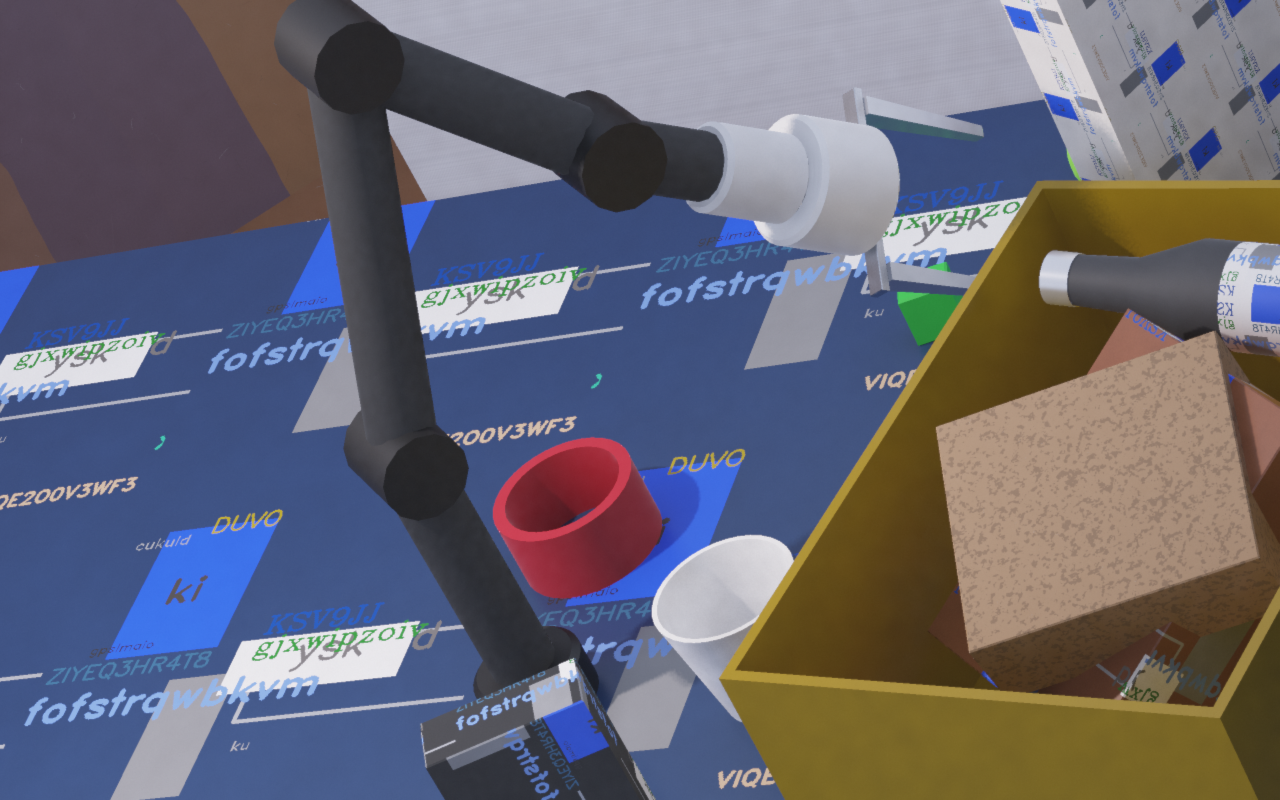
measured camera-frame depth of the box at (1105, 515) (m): 2.40
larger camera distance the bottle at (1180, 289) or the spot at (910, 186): spot at (910, 186)
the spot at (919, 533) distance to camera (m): 2.55
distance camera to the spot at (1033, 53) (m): 2.62
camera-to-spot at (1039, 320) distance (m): 2.64
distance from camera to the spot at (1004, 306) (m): 2.61
